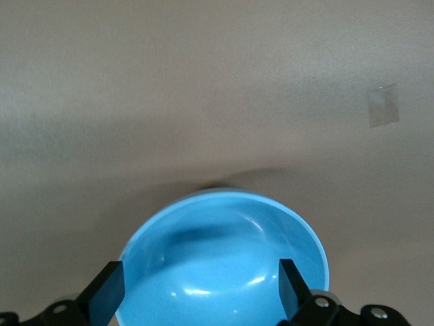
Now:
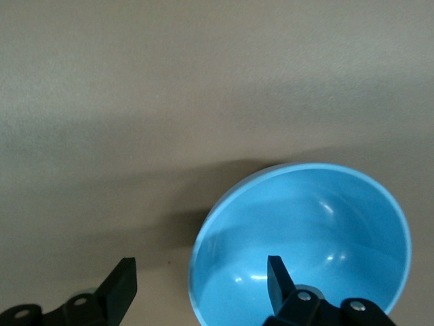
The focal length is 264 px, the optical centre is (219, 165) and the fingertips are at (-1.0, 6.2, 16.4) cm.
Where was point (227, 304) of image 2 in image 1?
[162, 317]
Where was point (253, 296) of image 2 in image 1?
[186, 311]
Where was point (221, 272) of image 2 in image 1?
[155, 283]
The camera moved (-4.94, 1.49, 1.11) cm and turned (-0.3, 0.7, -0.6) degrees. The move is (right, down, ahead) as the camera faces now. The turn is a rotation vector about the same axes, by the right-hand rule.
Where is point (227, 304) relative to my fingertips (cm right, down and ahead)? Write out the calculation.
In image 1: (162, 317)
Lens distortion: small
Without the rotation = (162, 317) rotated by (0.3, -0.7, 0.6) degrees = (157, 315)
Parallax in x = 157 - 227 = -70 px
Pixels from centre = 157 - 219 = -62 px
Depth = (focal length × move right - pixels from centre × move ahead) / parallax = (264 × (-4.94) - (-62) × 1.11) / (-70) = (-1304.16 - (-68.82)) / (-70) = -1235.34 / (-70) = 17.6 cm
Right of the camera = (x - centre x) × depth / focal length = (227 - 219) × 17.6 / 264 = 0.5 cm
Down from the camera = (y - centre y) × depth / focal length = (304 - 165) × 17.6 / 264 = 9.3 cm
From the fingertips = (right, down, depth) - fingertips = (0.5, 9.3, 17.6) - (-1.0, 6.2, 16.4) = (1.5, 3.1, 1.2) cm
Between the fingers? no
